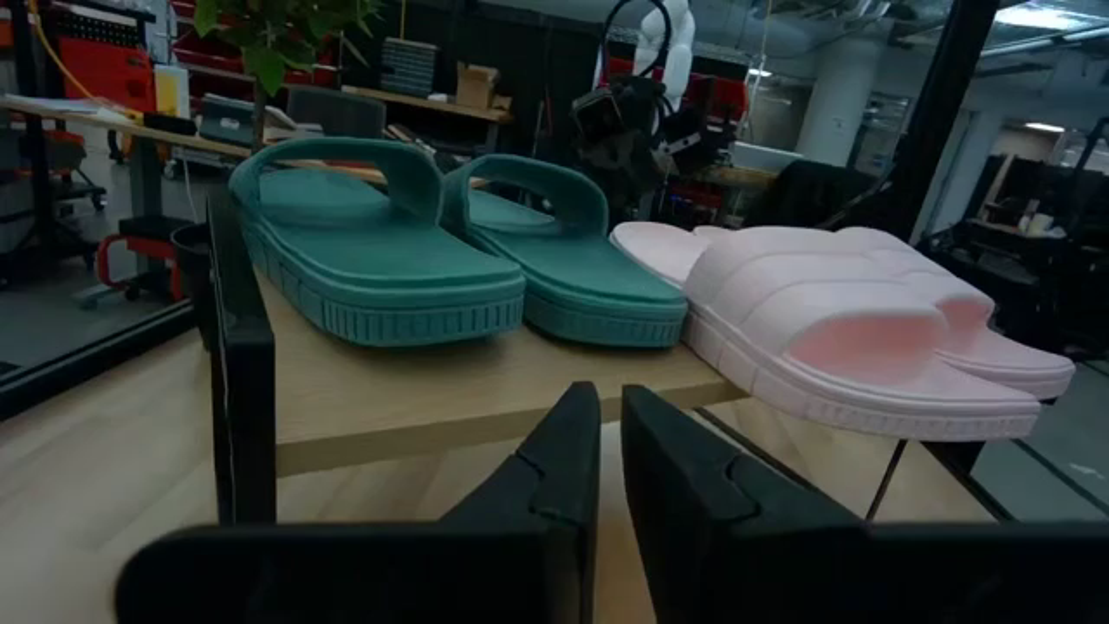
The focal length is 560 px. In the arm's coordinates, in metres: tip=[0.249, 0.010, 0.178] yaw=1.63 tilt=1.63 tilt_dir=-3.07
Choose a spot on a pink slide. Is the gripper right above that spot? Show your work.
Pink slide: at (815, 330)
Going straight down, the gripper lands: below the image
Offset right in the image: about 0.093 m
Offset up in the image: about 0.109 m
Image right, in the arm's axes = (cos(yaw), sin(yaw)) = (cos(1.63), sin(1.63)) = (-0.059, 0.998)
Image up, in the arm's axes = (-sin(yaw), cos(yaw)) = (-0.998, -0.059)
Move = offset right * image right + offset up * image up = 0.093 * (-0.059, 0.998) + 0.109 * (-0.998, -0.059) = (-0.114, 0.086) m
Goal = tip + move = (0.249, 0.010) + (-0.114, 0.086) = (0.135, 0.096) m
Distance to move = sqrt((-0.114)^2 + 0.086^2) = 0.143 m
Lined up (within 0.02 m)? 0.143 >= 0.02, so no
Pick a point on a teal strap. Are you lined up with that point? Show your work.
Teal strap: at (413, 179)
Going straight down, the gripper lands: below the image
Offset right in the image: about -0.098 m
Offset up in the image: about 0.228 m
Image right, in the arm's axes = (cos(yaw), sin(yaw)) = (cos(1.63), sin(1.63)) = (-0.059, 0.998)
Image up, in the arm's axes = (-sin(yaw), cos(yaw)) = (-0.998, -0.059)
Move = offset right * image right + offset up * image up = -0.098 * (-0.059, 0.998) + 0.228 * (-0.998, -0.059) = (-0.222, -0.111) m
Goal = tip + move = (0.249, 0.010) + (-0.222, -0.111) = (0.027, -0.101) m
Distance to move = sqrt((-0.222)^2 + (-0.111)^2) = 0.248 m
Lined up (within 0.02 m)? 0.248 >= 0.02, so no
